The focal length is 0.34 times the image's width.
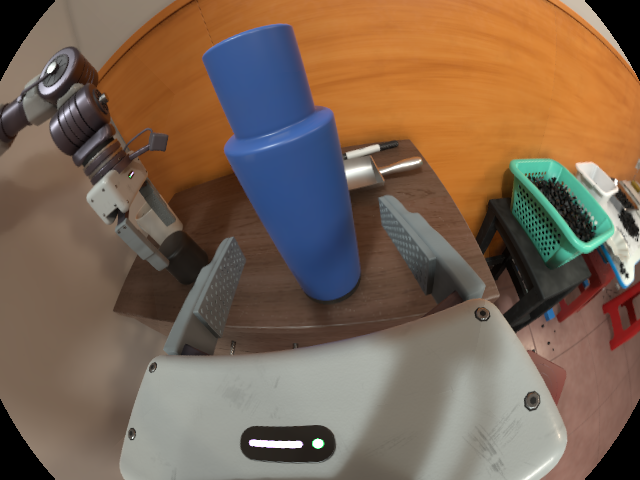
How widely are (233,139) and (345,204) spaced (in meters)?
0.091

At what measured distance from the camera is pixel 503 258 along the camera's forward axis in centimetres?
75.7

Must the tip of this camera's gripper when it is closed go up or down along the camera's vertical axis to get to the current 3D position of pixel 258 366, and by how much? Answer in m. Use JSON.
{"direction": "down", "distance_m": 0.037}

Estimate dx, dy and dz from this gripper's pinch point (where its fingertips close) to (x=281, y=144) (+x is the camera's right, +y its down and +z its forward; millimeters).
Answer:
(-11, -42, -46)

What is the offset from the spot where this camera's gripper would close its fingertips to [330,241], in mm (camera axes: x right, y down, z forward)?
(17, 8, 17)

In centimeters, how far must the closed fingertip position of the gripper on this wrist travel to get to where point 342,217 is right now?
3.0

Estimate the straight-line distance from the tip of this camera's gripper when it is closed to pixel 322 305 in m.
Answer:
0.130

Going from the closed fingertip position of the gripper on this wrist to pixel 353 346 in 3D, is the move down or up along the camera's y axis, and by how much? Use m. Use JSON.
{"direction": "down", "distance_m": 0.030}

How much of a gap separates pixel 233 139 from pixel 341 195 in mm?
82

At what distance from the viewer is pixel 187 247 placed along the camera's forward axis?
292 mm

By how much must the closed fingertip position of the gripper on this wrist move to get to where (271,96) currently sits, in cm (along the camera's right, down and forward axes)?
(-1.6, -6.5, -5.6)

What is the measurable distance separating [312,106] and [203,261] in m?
0.309

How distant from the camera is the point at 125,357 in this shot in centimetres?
36.0

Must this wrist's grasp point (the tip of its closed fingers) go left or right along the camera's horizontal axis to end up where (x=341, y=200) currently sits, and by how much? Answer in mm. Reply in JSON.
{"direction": "right", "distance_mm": 24}

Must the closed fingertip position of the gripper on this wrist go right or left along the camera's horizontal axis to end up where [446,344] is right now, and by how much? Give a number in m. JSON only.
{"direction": "right", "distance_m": 0.035}

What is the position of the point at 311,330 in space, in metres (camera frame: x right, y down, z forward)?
(-0.010, 0.106, 0.237)

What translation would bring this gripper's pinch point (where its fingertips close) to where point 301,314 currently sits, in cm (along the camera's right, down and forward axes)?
(-1.3, 9.4, 9.7)

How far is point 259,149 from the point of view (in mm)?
101

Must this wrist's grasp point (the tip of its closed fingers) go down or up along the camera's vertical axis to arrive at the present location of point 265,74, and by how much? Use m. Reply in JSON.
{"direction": "up", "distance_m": 0.074}

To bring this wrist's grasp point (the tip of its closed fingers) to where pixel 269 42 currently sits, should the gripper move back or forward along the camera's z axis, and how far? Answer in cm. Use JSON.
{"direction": "back", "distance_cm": 7.6}
